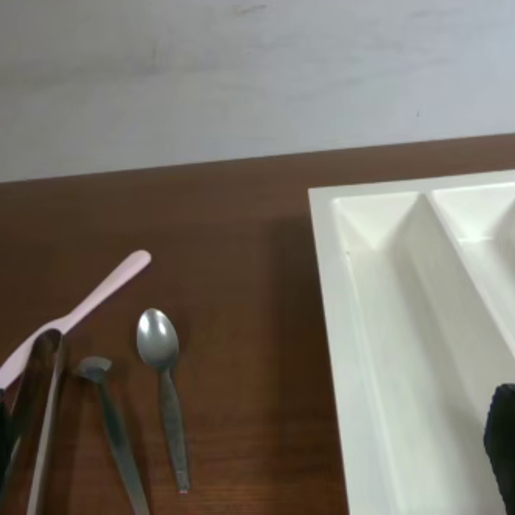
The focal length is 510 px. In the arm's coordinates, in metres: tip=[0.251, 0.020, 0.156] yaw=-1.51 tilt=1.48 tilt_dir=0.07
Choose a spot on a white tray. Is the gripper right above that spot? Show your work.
White tray: pixel (497, 273)
Spot straight below the gripper: below the picture
Offset right in the picture ~ 0.167 m
Offset up in the picture ~ 0.248 m
Picture right, in the arm's axes = (cos(yaw), sin(yaw)) = (cos(-1.51), sin(-1.51)) = (0.061, -0.998)
Picture up, in the arm's axes = (-sin(yaw), cos(yaw)) = (0.998, 0.061)
Move = offset right * picture right + offset up * picture up = 0.167 * (0.061, -0.998) + 0.248 * (0.998, 0.061) = (0.258, -0.152) m
Goal = tip + move = (0.251, 0.020) + (0.258, -0.152) = (0.509, -0.132) m
Distance to move = sqrt(0.258**2 + (-0.152)**2) = 0.299 m
Lined up (within 0.02 m)? 0.299 >= 0.02, so no
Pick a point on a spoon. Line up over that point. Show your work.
Spoon: pixel (154, 329)
Spot straight below the gripper: below the picture
Offset right in the picture ~ -0.081 m
Offset up in the picture ~ 0.187 m
Picture right, in the arm's axes = (cos(yaw), sin(yaw)) = (cos(-1.51), sin(-1.51)) = (0.061, -0.998)
Picture up, in the arm's axes = (-sin(yaw), cos(yaw)) = (0.998, 0.061)
Move = offset right * picture right + offset up * picture up = -0.081 * (0.061, -0.998) + 0.187 * (0.998, 0.061) = (0.182, 0.092) m
Goal = tip + move = (0.251, 0.020) + (0.182, 0.092) = (0.433, 0.112) m
Distance to move = sqrt(0.182**2 + 0.092**2) = 0.204 m
Already lined up (within 0.02 m)? 0.204 >= 0.02, so no
